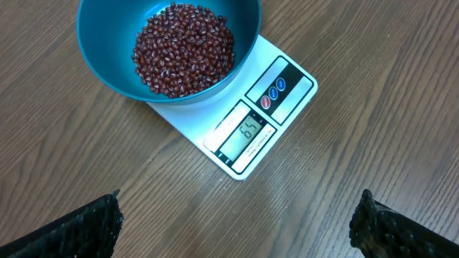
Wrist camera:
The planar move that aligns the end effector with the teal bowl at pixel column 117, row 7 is 13.1 cm to the left and 6.8 cm up.
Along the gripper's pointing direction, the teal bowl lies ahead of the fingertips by 21.6 cm.
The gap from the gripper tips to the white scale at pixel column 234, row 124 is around 18.9 cm.
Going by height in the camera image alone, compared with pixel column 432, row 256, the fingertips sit higher.
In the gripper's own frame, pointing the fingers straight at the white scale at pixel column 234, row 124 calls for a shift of 0.7 cm to the left and 5.4 cm down.
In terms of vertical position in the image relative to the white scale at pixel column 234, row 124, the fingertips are further down.
